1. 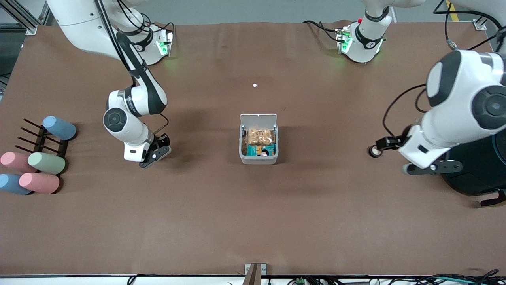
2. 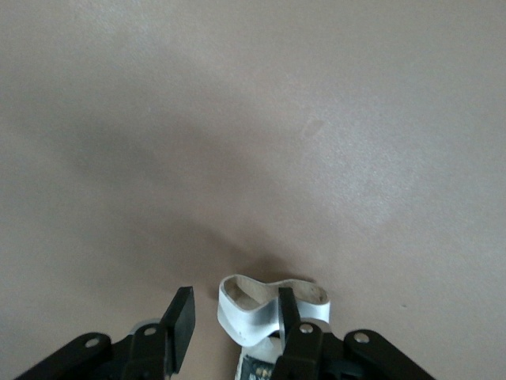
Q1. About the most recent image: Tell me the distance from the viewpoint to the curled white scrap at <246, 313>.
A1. About 14.2 cm.

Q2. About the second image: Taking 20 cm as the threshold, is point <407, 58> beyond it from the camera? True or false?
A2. False.

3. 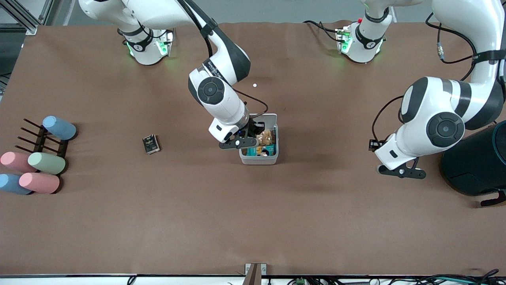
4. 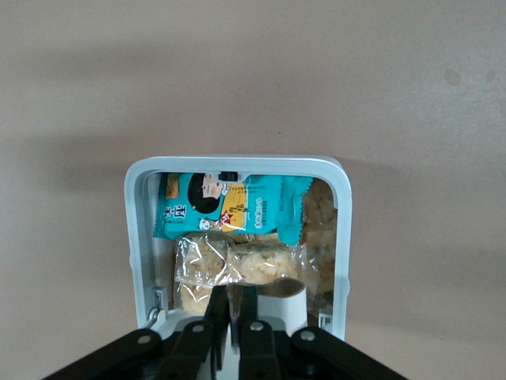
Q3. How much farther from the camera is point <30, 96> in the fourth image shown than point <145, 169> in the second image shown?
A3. 19.9 cm.

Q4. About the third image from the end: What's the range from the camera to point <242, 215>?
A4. About 17.1 cm.

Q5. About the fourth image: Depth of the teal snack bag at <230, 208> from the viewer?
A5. About 20.5 cm.

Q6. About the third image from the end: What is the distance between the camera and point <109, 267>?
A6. About 17.8 cm.

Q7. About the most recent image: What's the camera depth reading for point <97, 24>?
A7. About 32.8 cm.

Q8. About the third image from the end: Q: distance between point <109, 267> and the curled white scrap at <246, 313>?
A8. About 9.0 cm.

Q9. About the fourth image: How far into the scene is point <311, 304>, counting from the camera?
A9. About 19.7 cm.

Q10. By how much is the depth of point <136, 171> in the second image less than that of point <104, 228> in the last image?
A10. 20.2 cm.

